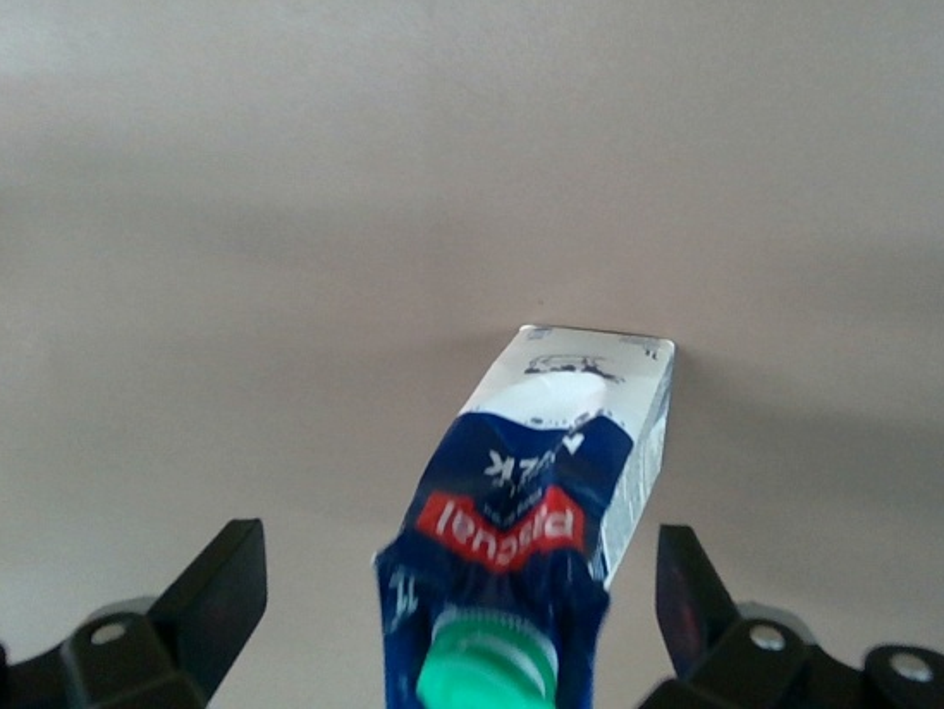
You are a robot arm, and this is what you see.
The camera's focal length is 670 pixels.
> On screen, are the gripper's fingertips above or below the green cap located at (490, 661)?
above
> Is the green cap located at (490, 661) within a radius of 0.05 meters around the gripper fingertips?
yes
